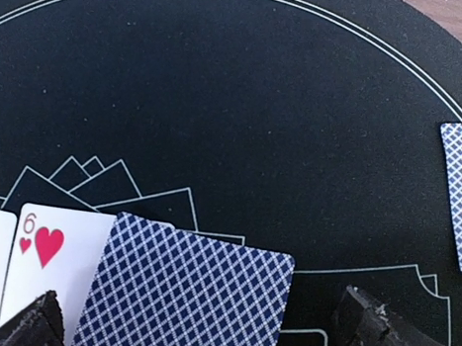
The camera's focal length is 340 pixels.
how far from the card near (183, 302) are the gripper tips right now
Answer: 0.8 cm.
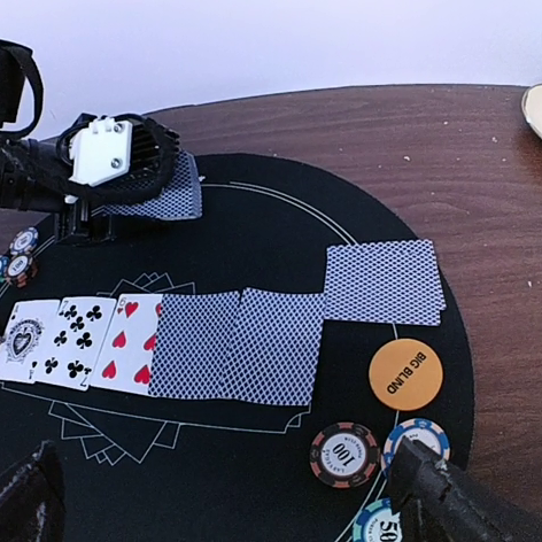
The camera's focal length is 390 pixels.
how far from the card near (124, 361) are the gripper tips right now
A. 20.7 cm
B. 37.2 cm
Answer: A. 20.7 cm
